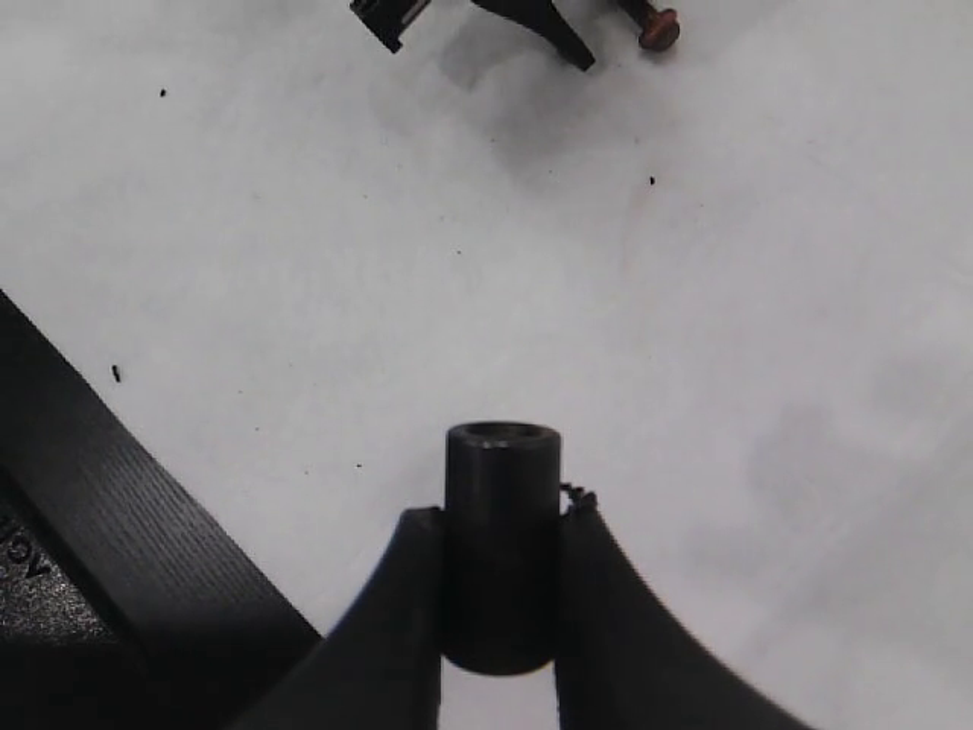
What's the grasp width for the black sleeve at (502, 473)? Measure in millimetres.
15 millimetres
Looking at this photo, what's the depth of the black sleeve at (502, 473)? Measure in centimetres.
10.5 centimetres
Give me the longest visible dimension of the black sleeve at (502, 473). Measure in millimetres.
35 millimetres
